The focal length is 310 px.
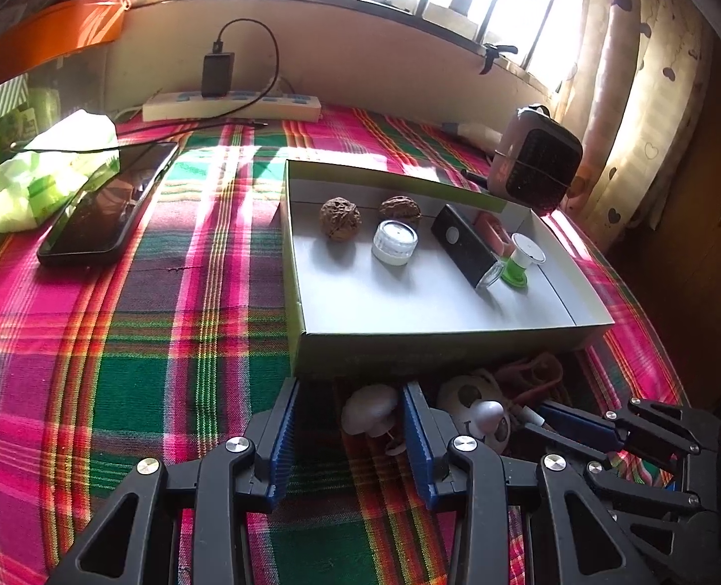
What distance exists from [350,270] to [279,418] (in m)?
0.111

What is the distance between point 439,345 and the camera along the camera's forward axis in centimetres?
12.6

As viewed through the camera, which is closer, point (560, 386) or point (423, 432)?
point (423, 432)

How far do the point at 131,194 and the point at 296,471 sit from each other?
0.224 metres

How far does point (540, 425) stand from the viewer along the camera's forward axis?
0.412 ft

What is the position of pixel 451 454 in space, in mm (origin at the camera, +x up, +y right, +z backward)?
(-44, 25, -74)

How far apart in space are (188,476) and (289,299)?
8.9cm

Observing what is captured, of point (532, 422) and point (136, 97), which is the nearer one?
point (532, 422)

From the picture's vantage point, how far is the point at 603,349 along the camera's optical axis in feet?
0.716

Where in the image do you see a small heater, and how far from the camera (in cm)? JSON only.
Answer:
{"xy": [534, 169], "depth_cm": 31.0}

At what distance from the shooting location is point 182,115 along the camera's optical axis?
1.021 ft

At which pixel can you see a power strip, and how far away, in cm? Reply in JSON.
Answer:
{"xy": [231, 107], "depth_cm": 32.8}

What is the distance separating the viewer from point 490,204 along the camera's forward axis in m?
0.260

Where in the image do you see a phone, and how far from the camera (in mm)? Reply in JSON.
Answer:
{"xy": [106, 208], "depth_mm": 166}

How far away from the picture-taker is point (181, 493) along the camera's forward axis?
0.057 metres

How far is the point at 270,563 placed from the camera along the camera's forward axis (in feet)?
0.246

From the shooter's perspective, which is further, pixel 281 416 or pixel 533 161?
pixel 533 161

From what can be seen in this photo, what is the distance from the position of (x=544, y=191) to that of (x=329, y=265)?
0.319 meters

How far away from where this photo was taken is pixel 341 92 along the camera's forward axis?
468mm

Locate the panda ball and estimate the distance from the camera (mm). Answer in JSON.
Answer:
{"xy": [469, 407], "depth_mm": 120}

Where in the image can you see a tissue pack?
(51, 179)

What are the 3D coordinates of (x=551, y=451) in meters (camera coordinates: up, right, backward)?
(-0.073, 0.091, -0.110)
